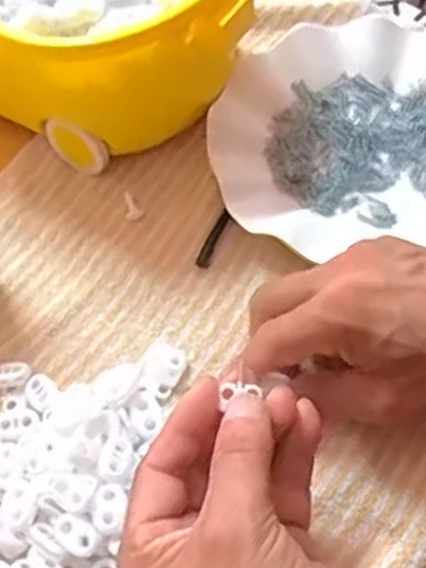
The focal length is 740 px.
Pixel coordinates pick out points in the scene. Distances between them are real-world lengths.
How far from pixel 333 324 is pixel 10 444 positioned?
0.553ft

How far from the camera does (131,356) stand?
392mm

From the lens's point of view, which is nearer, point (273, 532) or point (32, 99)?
point (273, 532)

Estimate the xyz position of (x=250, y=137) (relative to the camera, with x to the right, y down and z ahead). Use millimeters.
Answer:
(23, -87, 445)

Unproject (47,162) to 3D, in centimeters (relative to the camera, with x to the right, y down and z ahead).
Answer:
(-10.1, -7.4, 46.4)

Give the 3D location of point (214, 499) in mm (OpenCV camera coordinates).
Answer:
(1, 76, 257)

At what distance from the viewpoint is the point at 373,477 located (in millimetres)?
341

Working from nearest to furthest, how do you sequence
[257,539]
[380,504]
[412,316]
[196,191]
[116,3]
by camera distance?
1. [257,539]
2. [412,316]
3. [380,504]
4. [116,3]
5. [196,191]

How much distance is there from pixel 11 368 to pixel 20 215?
0.342ft

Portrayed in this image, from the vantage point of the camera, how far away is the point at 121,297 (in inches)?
16.12

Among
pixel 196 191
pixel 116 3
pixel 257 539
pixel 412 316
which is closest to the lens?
pixel 257 539

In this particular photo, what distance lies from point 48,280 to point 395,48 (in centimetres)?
26.2

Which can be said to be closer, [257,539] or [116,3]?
[257,539]

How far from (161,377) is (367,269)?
4.87 inches

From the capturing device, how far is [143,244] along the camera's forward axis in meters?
0.426

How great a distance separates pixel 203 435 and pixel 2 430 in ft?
0.400

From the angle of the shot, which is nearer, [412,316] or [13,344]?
[412,316]

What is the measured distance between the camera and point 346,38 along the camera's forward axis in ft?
1.568

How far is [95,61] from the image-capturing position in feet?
1.221

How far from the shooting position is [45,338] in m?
0.398

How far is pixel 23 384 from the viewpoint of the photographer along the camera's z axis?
0.379 meters

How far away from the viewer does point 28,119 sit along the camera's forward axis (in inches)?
17.61

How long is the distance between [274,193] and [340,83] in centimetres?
10.0
